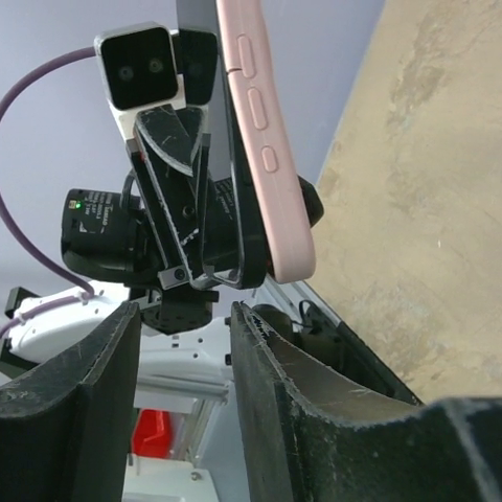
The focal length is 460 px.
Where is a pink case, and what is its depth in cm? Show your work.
Location: (244, 39)
Edge pixels: (244, 143), (285, 134)
Size in the image = sqrt((285 - 244)^2 + (143 - 134)^2) = 42 px
Physical size: about 1.2 cm
Depth = focal length * physical size / size in the image = 460 * 1.2 / 42 = 13.1 cm
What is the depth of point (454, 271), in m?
0.436
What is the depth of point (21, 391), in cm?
7.8
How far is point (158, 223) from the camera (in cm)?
25.2
